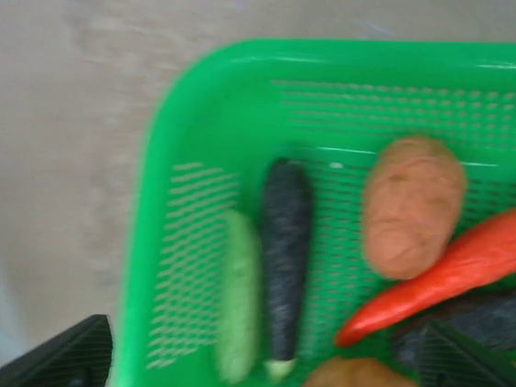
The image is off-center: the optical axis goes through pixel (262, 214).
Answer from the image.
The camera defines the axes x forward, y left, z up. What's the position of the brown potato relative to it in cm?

(20.2, -8.4, 0.4)

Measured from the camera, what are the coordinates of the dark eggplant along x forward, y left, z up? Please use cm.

(24.3, -1.6, -2.6)

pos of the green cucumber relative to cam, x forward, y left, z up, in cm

(25.4, 1.6, -6.6)

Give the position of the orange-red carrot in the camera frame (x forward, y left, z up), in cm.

(21.6, -11.7, -3.5)

